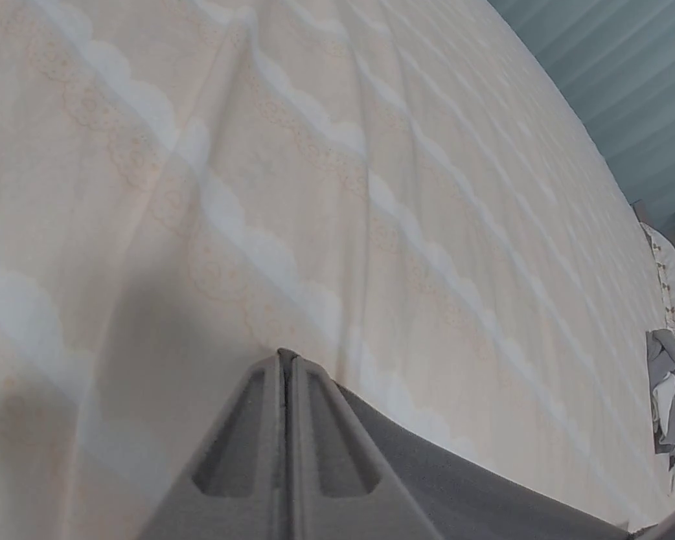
Q1. What depth would a depth sensor at the camera report for point (183, 343) in centimetres?
A1. 9.4 cm

Q2. Which is at less depth: point (344, 37) or point (128, 368)?
A2. point (128, 368)

Q3. What's the additional depth of point (479, 367) compared with point (113, 344) in centimetres?
A3. 10.2 cm

Q4. Estimate the distance from the camera to point (407, 190). [centimetres]
A4. 18.3 cm

Q5. Does point (91, 454) lie beyond 4 cm of the camera?
A5. yes

Q6. Find the distance between point (183, 343) and point (128, 368). [centimetres]
A6. 1.8 cm

Q7. need distance point (479, 367) to point (91, 454)
[centimetres]
A7. 17.8 cm

